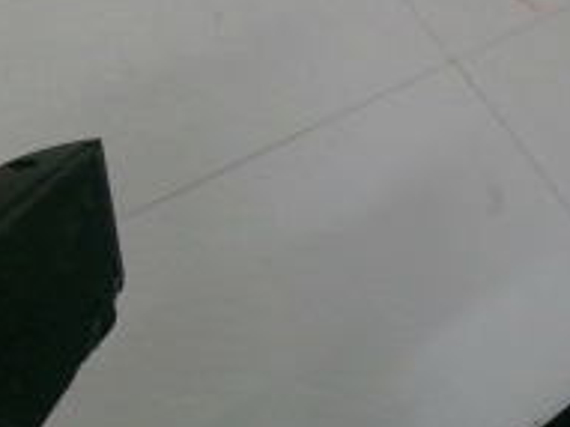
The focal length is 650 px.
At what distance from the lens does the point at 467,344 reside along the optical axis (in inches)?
6.77

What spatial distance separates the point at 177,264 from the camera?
178 millimetres

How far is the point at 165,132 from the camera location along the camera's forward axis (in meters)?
0.195

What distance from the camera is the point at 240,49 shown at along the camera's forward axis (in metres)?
0.209

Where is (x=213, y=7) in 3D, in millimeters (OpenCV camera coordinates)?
(-22, -66, 215)

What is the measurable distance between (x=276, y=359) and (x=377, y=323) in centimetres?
2.9

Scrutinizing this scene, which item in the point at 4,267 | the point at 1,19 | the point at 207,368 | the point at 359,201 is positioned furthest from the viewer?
the point at 1,19

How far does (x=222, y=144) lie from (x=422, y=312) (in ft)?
0.247

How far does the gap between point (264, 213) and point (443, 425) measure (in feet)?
0.247

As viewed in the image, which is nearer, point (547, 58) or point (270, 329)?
point (270, 329)

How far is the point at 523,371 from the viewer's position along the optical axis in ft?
0.555

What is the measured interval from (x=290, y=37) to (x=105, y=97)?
0.196 feet

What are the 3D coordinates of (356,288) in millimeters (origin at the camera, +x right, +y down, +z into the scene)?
(20, 21, 177)

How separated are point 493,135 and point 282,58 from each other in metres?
0.072

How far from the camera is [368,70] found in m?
0.208

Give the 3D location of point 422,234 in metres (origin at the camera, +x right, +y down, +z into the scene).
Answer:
(0.040, 0.006, 0.185)

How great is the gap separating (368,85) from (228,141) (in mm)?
49

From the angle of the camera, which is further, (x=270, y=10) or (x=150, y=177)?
(x=270, y=10)

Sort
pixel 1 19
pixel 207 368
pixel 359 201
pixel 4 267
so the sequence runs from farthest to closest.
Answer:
pixel 1 19, pixel 359 201, pixel 207 368, pixel 4 267

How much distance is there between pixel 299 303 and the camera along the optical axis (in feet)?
0.575

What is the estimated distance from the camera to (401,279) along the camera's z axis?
179 millimetres

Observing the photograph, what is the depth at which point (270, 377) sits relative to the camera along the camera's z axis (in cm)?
16.7

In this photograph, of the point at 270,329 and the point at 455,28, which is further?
the point at 455,28
